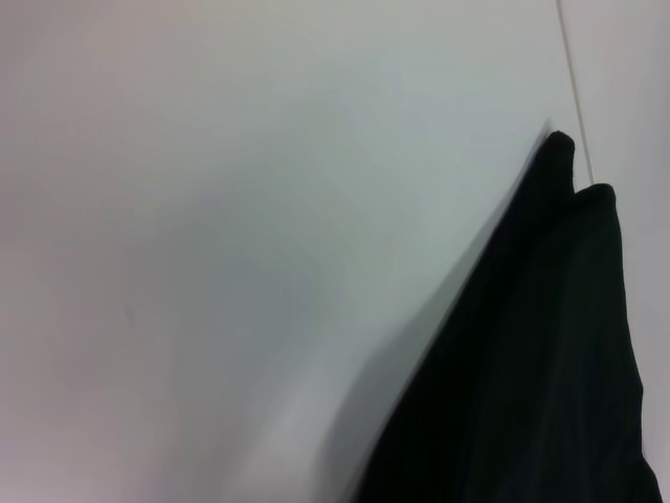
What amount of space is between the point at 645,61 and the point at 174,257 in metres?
0.39

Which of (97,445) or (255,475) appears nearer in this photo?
(97,445)

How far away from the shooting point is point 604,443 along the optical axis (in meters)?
0.34

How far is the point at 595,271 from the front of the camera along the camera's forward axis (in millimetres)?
278

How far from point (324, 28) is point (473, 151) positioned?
90 millimetres

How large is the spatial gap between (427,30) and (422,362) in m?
0.11

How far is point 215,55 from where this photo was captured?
140mm

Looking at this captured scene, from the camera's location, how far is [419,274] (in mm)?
210

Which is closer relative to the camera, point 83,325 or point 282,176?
point 83,325

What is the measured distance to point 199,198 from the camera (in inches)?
5.41

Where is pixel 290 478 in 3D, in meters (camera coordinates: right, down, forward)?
(-0.010, 0.057, 0.165)

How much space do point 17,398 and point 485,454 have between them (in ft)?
0.47

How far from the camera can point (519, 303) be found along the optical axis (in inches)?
9.14

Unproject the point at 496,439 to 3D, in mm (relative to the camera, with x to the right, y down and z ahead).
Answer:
(54, 59, 205)

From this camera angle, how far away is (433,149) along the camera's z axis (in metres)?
0.21

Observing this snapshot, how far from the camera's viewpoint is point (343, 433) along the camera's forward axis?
182mm

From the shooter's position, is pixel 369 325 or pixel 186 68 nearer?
pixel 186 68
